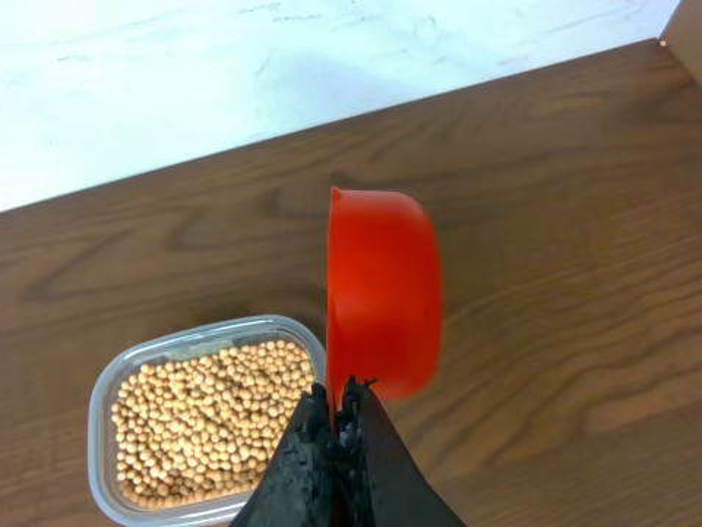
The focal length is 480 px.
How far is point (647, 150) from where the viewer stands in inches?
18.66

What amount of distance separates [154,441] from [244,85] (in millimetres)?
308

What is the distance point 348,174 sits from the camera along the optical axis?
1.545 ft

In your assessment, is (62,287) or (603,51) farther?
(603,51)

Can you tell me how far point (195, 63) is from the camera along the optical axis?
0.39 metres

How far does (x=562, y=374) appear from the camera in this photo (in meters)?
0.38

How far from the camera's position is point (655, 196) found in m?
0.45

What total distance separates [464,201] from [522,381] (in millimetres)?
171

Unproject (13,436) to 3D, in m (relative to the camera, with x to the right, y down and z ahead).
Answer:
(-0.269, 0.139, 0.362)

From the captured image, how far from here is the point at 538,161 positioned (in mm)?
472

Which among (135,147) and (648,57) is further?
(648,57)

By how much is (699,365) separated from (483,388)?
16.6 cm

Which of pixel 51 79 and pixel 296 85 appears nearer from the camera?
pixel 51 79

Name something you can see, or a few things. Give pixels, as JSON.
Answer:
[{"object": "red scoop", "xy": [383, 294]}]

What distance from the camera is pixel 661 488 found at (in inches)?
13.31

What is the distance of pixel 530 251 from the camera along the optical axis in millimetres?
425

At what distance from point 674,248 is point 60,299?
54.5cm

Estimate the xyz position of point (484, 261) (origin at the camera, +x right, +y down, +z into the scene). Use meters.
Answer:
(0.116, -0.002, 0.422)
